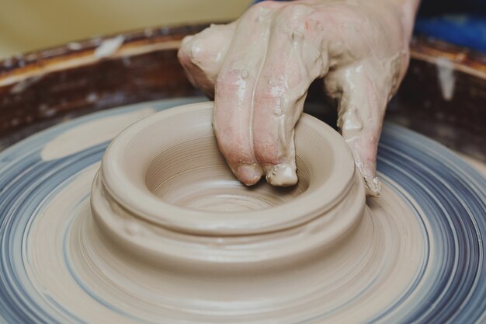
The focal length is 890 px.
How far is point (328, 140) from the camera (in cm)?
45.6
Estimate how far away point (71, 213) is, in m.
0.487
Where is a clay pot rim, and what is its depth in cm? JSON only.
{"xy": [219, 218], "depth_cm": 39.8}
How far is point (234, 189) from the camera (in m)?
0.509
